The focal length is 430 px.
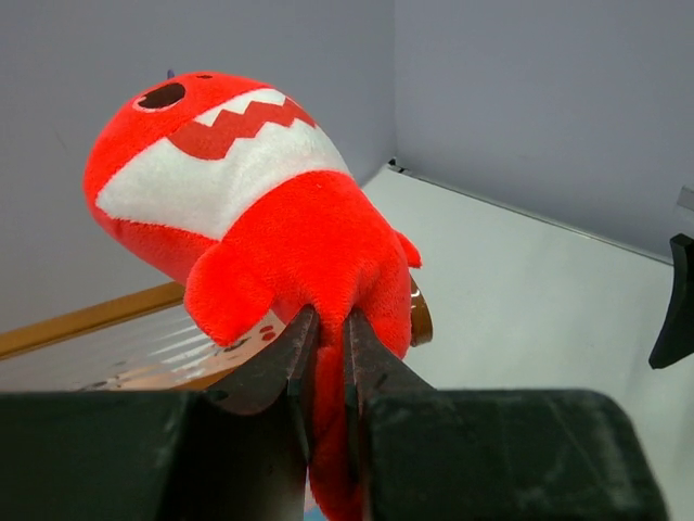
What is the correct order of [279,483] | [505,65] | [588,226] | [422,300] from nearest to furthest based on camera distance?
[279,483] < [422,300] < [505,65] < [588,226]

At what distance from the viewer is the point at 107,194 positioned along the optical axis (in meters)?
0.16

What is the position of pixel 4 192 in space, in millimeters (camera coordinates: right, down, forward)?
(-291, -62, 354)

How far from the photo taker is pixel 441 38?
2.196ft

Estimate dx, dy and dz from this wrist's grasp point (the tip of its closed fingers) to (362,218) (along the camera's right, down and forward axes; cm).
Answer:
(1.0, -3.4, 0.7)

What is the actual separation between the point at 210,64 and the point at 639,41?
0.52 metres

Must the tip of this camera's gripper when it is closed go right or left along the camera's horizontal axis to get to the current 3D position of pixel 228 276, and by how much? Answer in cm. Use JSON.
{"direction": "left", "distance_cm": 3.7}

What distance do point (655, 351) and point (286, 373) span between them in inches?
16.23

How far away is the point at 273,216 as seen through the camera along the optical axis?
0.15 meters

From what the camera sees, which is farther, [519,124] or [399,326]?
[519,124]

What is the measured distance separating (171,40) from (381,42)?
0.38 meters

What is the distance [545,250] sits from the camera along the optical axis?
26.18 inches

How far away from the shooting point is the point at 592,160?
2.124 ft

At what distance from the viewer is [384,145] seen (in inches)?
32.98

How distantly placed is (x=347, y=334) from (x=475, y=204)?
27.16 inches

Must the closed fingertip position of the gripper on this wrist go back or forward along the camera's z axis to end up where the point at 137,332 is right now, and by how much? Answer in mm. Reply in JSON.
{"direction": "forward", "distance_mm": 135}

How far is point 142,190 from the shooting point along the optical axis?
6.49 inches

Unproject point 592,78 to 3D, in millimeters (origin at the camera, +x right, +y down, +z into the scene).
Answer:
(334, -259, 579)

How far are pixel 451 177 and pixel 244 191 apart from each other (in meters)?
0.73

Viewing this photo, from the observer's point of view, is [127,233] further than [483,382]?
No

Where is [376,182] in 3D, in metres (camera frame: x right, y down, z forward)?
(0.052, -0.162, 0.823)

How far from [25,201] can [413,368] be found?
452 millimetres

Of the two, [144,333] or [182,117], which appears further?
[144,333]

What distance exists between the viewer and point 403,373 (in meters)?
0.09

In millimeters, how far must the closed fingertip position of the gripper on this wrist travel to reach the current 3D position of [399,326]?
25

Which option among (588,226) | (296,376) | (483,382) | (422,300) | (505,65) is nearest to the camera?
(296,376)

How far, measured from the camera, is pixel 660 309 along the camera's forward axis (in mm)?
573
